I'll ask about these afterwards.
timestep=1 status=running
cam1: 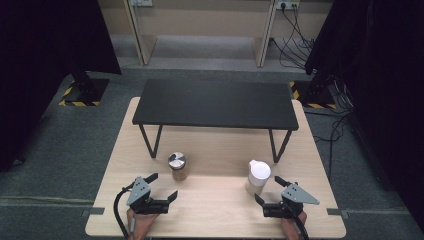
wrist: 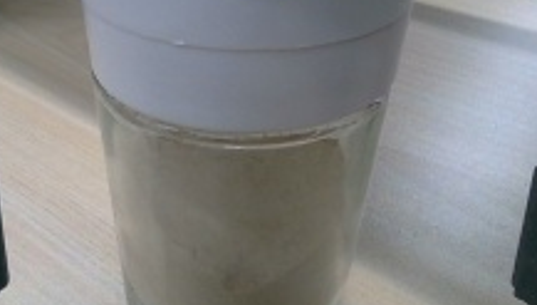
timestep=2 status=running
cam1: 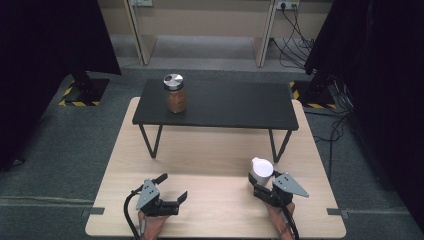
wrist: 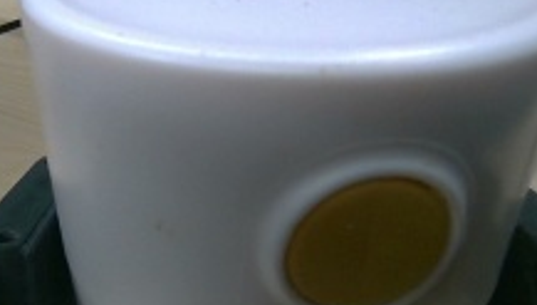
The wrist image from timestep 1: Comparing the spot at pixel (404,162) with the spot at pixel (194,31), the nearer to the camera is the spot at pixel (194,31).
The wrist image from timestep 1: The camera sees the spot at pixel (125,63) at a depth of 12 cm.
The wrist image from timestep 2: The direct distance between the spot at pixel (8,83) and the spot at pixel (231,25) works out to 34 cm.
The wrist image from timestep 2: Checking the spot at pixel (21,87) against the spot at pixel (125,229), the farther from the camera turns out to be the spot at pixel (21,87).
